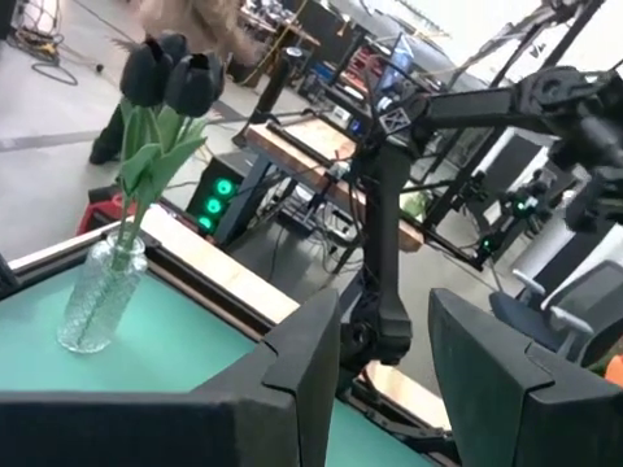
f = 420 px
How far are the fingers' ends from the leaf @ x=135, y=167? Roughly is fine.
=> Roughly 31 cm.
